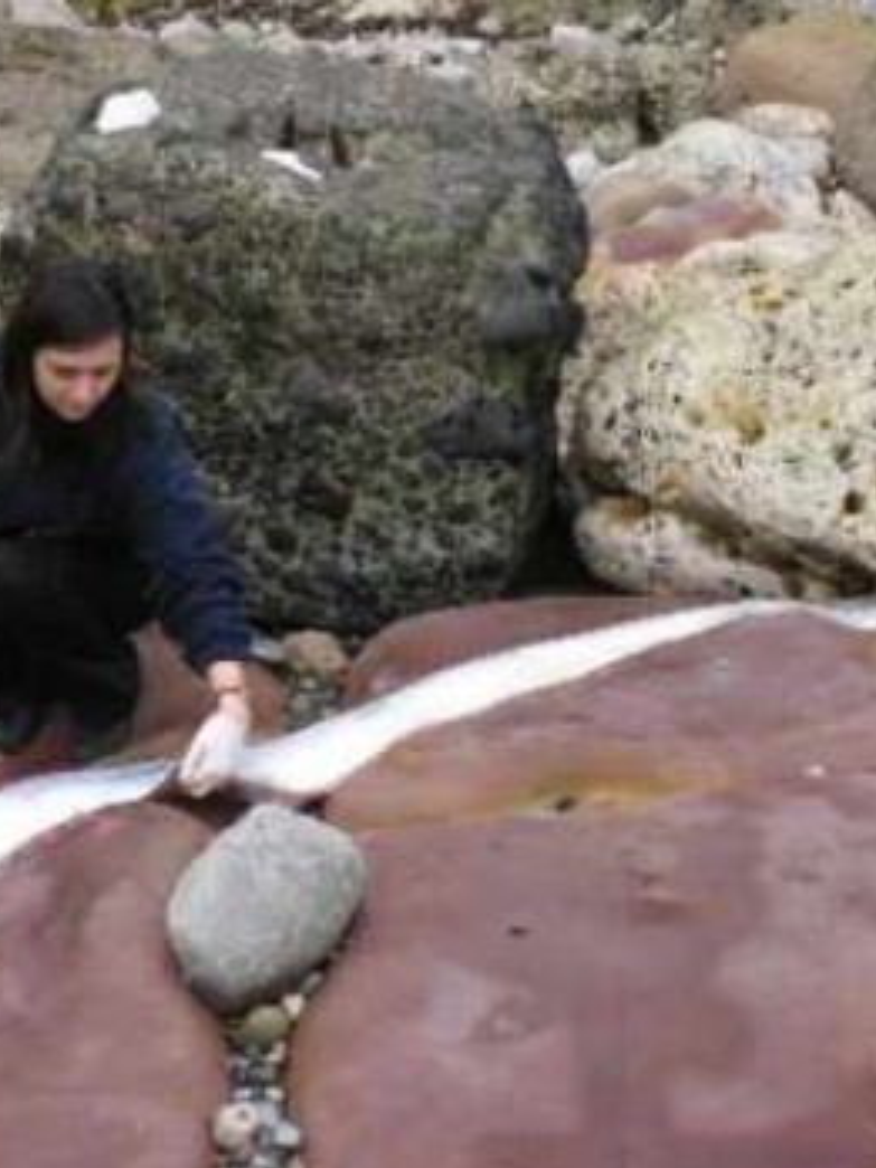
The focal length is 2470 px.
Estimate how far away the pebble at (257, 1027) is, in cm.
436.7
